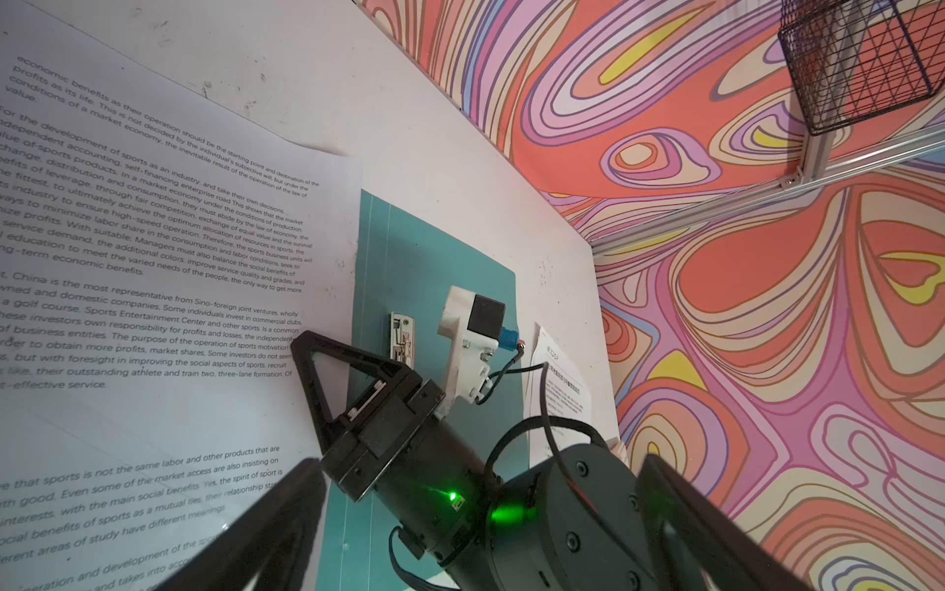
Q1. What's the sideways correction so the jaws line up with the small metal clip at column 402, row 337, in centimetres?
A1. Close to 6.5 centimetres left.

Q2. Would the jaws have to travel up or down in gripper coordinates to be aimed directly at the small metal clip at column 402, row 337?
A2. It's down.

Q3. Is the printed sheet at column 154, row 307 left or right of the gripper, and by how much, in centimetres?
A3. Estimate: 17.5 centimetres left.

